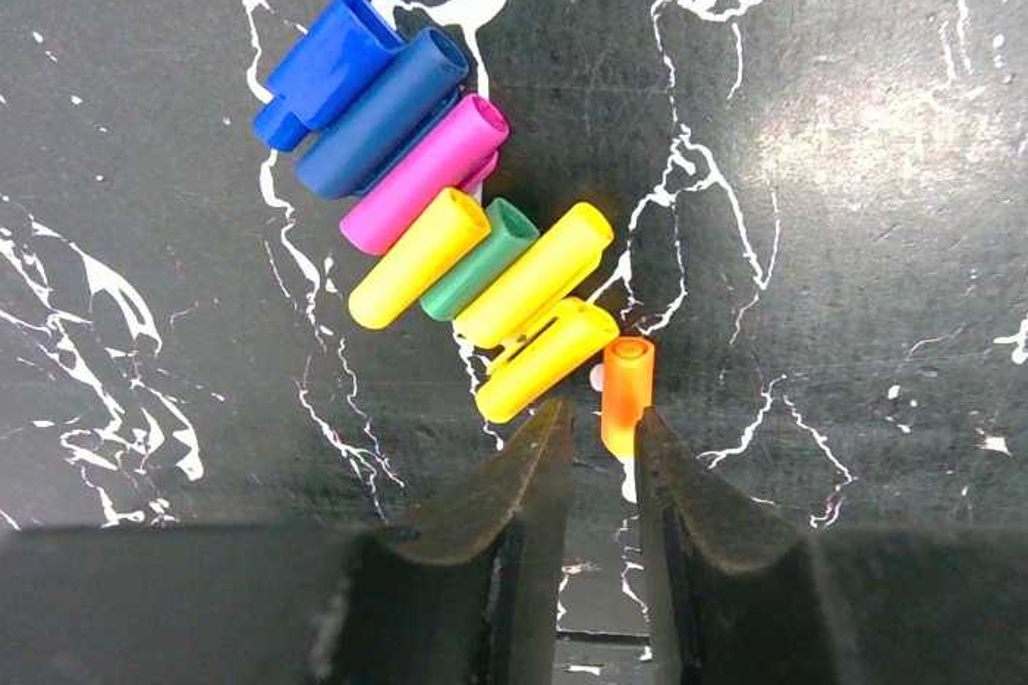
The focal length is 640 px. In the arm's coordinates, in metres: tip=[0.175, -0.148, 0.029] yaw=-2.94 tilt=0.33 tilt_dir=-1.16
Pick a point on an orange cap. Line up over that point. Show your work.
Orange cap: pixel (629, 396)
Where the gripper would land: (604, 395)
Offset right in the image ≈ 0.006 m
Offset up in the image ≈ 0.000 m
Image right, in the arm's axes = (cos(yaw), sin(yaw)) = (cos(-2.94), sin(-2.94)) = (-0.980, -0.200)
Image up, in the arm's axes = (-sin(yaw), cos(yaw)) = (0.200, -0.980)
Move = offset right × image right + offset up × image up = 0.006 × (-0.980, -0.200) + 0.000 × (0.200, -0.980) = (-0.006, -0.001) m
New position = tip + move = (0.175, -0.148) + (-0.006, -0.001) = (0.169, -0.149) m
Distance to move = √((-0.006)² + (-0.001)²) = 0.006 m
Lined up before moving (within 0.02 m)? 0.006 < 0.02, so yes
